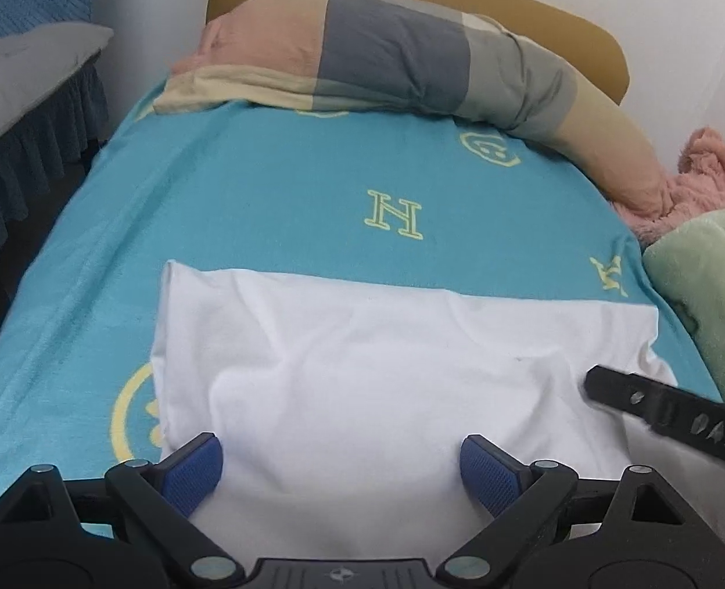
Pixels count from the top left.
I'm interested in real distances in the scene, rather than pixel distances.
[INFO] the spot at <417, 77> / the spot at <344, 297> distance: 38 cm
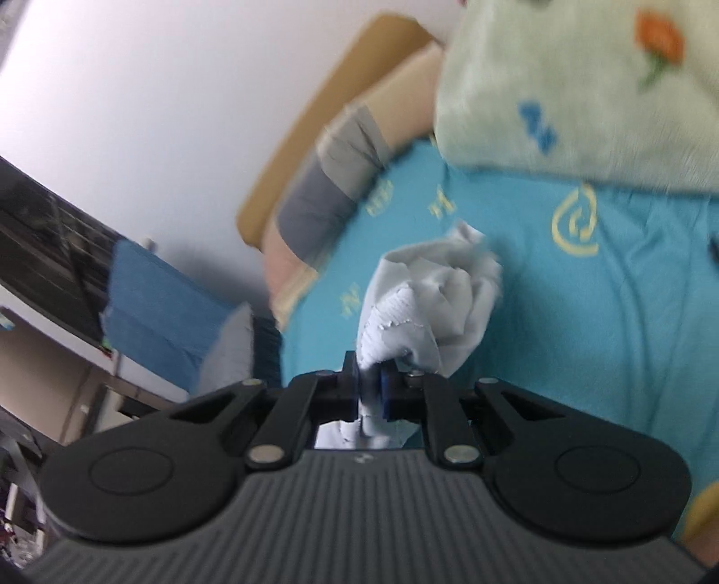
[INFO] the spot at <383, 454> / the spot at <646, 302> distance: 21 cm
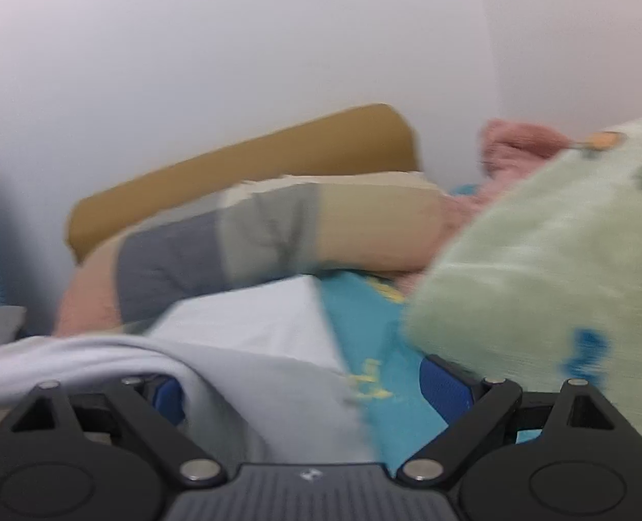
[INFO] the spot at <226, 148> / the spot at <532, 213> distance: 69 cm
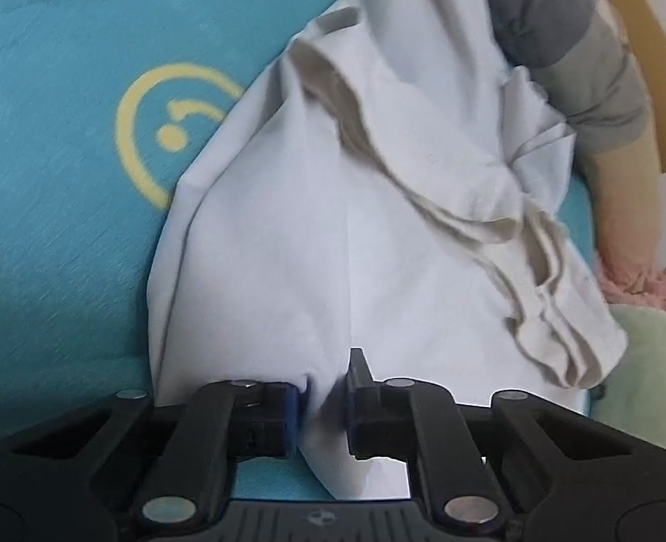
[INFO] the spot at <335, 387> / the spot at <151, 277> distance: 7 cm
